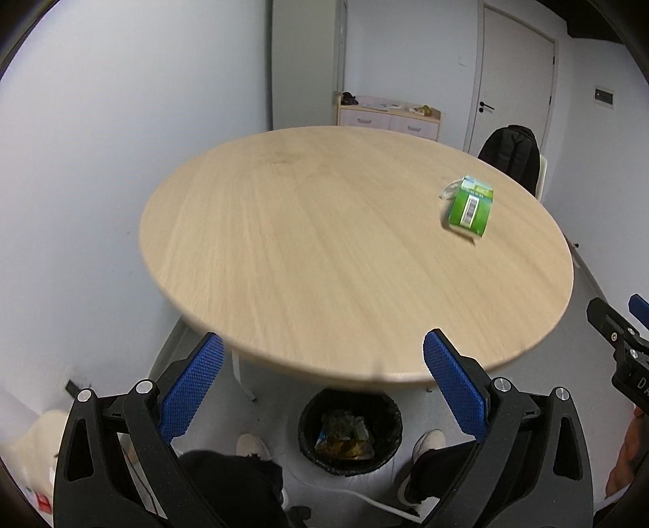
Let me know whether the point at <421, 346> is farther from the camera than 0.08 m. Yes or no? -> yes
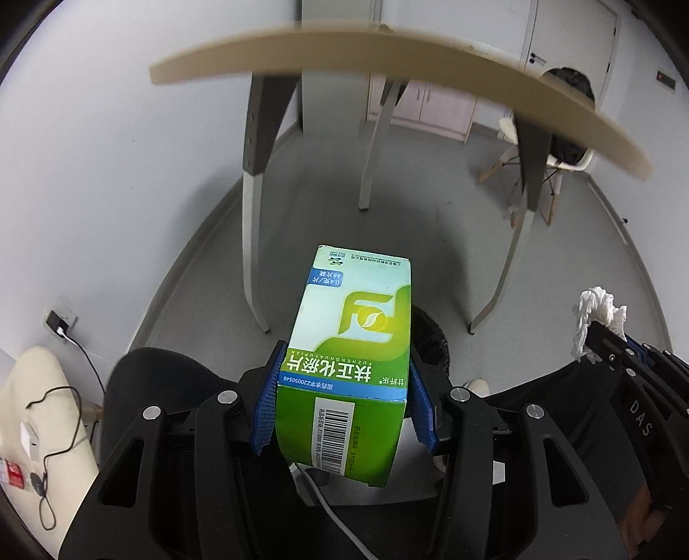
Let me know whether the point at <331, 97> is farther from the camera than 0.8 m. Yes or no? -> yes
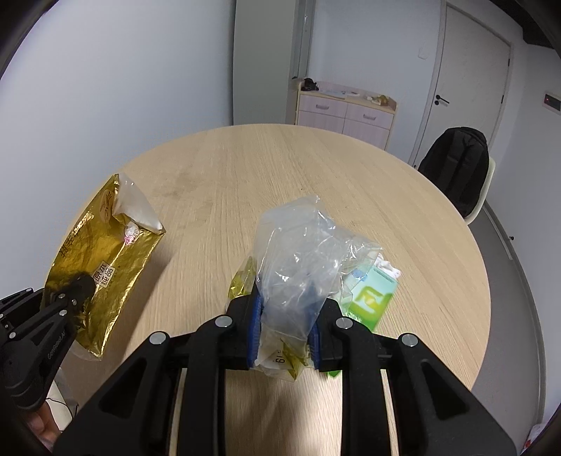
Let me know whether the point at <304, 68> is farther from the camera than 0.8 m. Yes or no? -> yes
